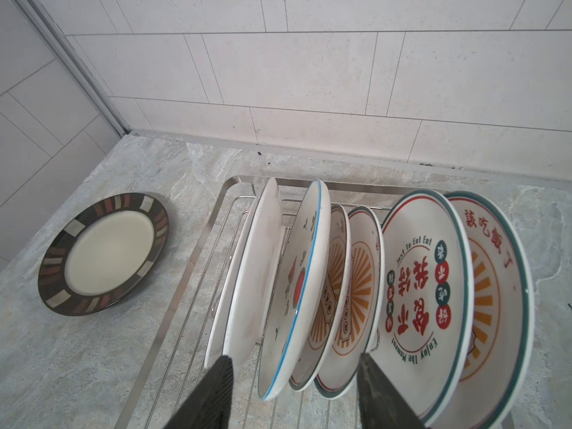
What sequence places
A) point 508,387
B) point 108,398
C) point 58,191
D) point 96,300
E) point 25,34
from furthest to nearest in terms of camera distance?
point 58,191 > point 25,34 > point 96,300 > point 108,398 > point 508,387

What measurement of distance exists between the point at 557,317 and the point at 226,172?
566mm

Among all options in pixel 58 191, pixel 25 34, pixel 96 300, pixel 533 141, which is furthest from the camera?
pixel 58 191

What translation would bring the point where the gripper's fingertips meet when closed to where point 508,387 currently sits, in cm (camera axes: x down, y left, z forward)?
(3.6, -12.8, 4.0)

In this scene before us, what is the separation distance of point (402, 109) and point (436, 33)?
106 mm

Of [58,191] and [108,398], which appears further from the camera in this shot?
[58,191]

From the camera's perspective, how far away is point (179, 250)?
42.7cm

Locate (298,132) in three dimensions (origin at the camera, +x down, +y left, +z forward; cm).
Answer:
(-16.3, -2.7, 53.2)

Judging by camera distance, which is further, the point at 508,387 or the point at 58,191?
the point at 58,191

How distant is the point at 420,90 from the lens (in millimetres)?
400

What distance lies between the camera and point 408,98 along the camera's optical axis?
414 mm

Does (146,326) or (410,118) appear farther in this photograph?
(410,118)

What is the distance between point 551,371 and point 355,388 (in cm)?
22.8

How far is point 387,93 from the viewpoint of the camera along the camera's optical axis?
419 mm

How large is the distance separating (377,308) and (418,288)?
8.5cm

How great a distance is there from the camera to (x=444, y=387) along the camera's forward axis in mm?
137

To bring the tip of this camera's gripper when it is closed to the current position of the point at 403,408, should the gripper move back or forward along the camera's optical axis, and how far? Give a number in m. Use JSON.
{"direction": "back", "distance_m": 0.029}

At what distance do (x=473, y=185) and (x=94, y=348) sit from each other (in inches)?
26.10

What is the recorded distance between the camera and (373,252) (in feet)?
0.724

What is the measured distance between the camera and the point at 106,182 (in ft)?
1.821

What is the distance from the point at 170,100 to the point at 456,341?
0.654 meters

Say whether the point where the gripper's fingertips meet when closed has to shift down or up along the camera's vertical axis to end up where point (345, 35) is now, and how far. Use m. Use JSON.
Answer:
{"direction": "up", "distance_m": 0.306}

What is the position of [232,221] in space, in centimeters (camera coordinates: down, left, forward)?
(1.4, 10.0, 44.9)

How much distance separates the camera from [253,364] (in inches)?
12.26

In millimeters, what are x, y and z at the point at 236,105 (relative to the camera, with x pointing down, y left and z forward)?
(-215, 108, 533)

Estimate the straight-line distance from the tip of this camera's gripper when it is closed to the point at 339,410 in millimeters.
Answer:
251

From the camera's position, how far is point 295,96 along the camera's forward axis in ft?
1.563
